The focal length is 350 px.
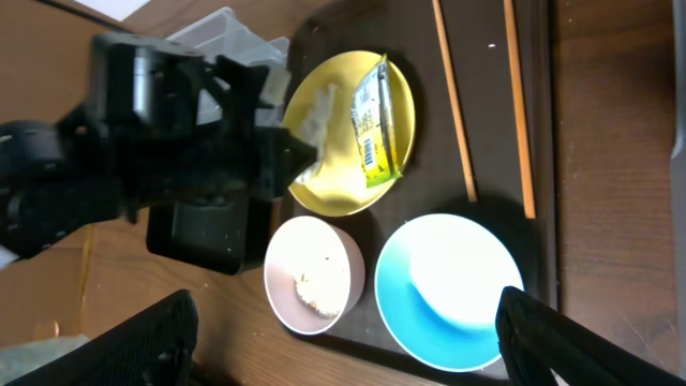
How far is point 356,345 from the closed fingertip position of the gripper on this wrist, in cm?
29.9

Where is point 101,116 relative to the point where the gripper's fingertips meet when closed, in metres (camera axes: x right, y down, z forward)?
(-0.155, -0.084, 0.130)

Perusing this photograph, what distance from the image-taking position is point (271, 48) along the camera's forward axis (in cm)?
47.0

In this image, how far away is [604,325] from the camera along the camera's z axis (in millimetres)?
247

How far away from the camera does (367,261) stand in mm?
370

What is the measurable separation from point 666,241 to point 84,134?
399 mm

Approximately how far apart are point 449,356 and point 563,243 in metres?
0.125

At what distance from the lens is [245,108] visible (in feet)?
0.997

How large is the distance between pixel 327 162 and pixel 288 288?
0.507 feet

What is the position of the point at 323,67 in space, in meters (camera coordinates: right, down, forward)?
(-0.020, -0.147, 0.410)

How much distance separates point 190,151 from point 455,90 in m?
0.241

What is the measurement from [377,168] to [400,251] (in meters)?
0.080

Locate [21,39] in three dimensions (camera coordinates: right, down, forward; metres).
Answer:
(-0.695, -0.333, 0.755)

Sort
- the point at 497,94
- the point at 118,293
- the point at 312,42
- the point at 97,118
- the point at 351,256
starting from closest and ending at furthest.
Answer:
the point at 97,118, the point at 497,94, the point at 351,256, the point at 312,42, the point at 118,293

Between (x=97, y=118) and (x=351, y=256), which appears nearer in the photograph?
(x=97, y=118)

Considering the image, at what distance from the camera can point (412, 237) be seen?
0.307m

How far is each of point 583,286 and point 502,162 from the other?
11.2cm

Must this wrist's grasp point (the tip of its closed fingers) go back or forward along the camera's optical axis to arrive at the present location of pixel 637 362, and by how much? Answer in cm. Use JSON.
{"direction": "back", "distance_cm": 3.7}

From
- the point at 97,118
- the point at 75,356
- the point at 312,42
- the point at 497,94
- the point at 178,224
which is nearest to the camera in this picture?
the point at 75,356

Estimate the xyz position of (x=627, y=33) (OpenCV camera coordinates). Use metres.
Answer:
(0.214, -0.117, 0.256)

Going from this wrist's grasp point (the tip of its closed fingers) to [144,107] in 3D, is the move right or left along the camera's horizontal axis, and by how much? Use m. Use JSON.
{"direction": "left", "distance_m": 0.133}

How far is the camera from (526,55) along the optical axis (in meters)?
0.293

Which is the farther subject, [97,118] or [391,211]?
[391,211]

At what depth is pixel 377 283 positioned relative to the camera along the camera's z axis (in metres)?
0.304

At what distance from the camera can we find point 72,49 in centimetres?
82.4

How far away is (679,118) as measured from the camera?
0.232 metres

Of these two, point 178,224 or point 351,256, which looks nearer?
point 351,256
